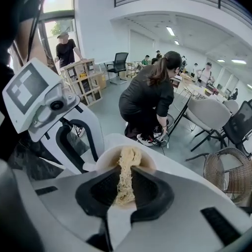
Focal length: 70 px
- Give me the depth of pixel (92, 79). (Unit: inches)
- 48.5 inches.
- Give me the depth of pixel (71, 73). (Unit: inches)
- 35.6 inches.
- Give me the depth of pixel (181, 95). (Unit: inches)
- 71.9 inches.
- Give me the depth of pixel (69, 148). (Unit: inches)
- 4.2 inches.
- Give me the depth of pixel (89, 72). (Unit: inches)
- 44.1 inches.
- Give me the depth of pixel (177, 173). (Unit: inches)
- 5.7 inches.
